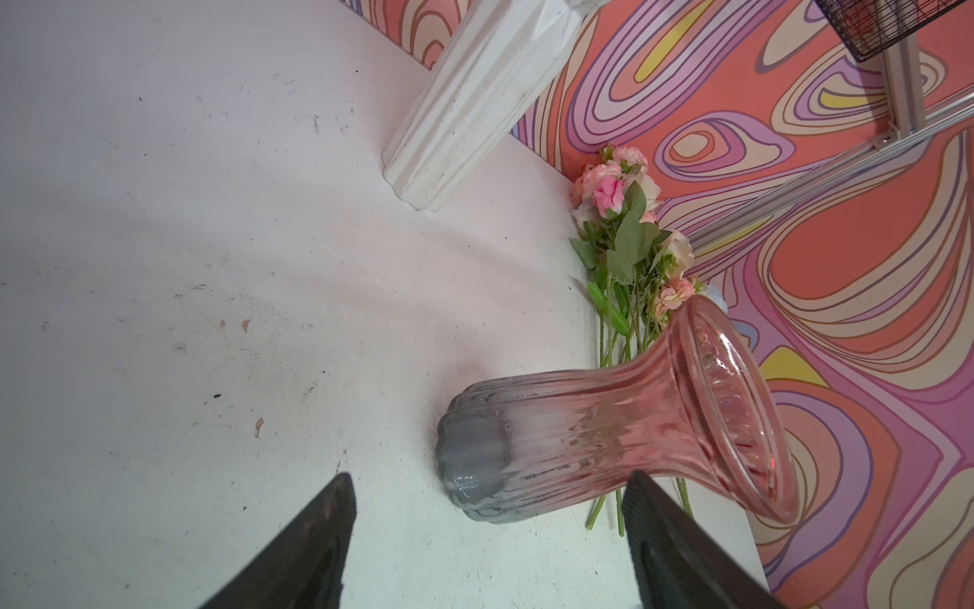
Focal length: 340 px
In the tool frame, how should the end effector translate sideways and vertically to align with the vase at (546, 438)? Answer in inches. It's 1.4 in right and 3.0 in down in the gripper's frame.
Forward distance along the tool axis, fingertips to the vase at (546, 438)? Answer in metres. 0.088 m or so.
